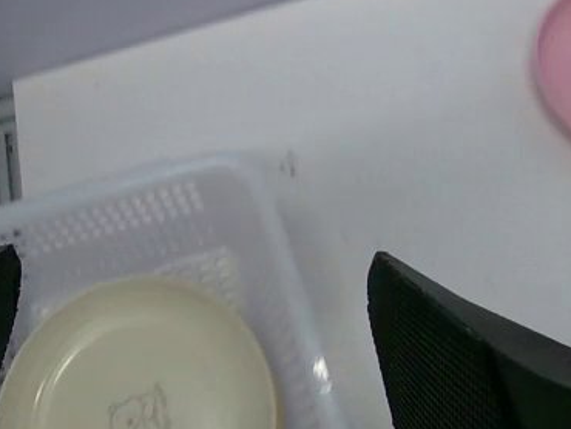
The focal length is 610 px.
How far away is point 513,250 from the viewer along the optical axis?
1.634 feet

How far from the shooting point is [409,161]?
52.9 centimetres

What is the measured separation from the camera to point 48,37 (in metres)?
0.560

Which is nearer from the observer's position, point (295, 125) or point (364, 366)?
point (364, 366)

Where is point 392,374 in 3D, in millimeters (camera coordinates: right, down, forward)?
(22, 33, 130)

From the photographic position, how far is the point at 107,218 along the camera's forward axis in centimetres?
44.6

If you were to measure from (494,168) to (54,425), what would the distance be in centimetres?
40.0

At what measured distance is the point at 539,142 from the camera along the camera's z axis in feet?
1.733

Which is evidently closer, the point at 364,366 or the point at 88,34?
the point at 364,366

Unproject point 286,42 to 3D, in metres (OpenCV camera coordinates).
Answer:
(0.000, -0.167, 0.584)

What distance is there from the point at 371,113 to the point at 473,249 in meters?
0.146

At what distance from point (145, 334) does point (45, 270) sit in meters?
0.105

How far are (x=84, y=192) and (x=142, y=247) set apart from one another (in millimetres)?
79

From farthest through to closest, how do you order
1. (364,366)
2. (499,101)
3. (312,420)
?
(499,101) → (364,366) → (312,420)

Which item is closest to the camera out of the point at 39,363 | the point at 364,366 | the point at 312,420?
the point at 312,420

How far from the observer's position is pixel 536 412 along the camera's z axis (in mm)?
74

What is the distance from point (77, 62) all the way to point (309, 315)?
377 millimetres

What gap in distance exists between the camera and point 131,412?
0.427 meters

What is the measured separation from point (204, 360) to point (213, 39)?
0.321m

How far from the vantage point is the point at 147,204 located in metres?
0.444

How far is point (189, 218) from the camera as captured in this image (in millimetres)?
470

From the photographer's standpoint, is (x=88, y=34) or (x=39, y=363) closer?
(x=39, y=363)

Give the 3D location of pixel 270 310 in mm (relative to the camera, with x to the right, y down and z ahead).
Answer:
(-12, 69, 443)
